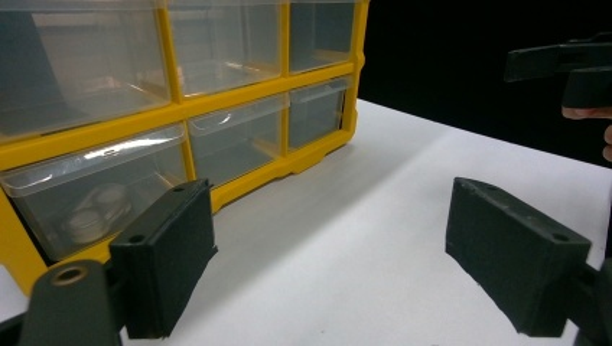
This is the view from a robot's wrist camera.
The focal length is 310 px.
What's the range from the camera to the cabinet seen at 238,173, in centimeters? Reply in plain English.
That's 33.2 centimeters.
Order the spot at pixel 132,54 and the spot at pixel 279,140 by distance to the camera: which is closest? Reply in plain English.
The spot at pixel 132,54, by the look of it.
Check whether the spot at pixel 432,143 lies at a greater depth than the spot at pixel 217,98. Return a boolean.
true
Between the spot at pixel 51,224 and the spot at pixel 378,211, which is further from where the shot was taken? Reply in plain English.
The more distant is the spot at pixel 378,211.
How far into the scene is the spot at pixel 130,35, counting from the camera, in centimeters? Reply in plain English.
Maybe 20.8 centimeters.
